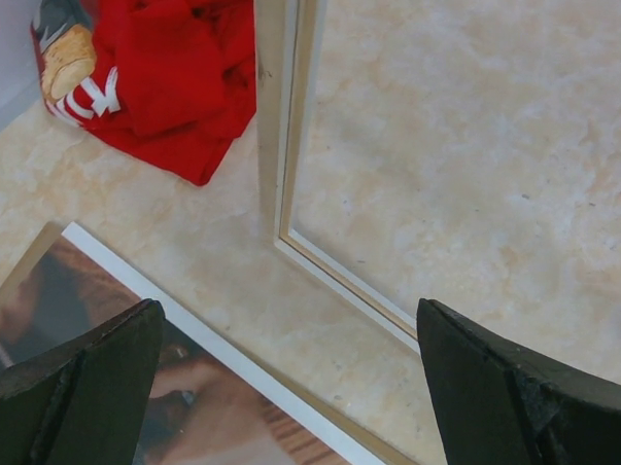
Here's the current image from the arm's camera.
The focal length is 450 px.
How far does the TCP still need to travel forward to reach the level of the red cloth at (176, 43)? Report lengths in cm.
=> about 28.6 centimeters
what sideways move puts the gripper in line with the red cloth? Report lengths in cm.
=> 9.4 centimeters to the left
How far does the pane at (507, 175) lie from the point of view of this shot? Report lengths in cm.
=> about 39.7 centimeters
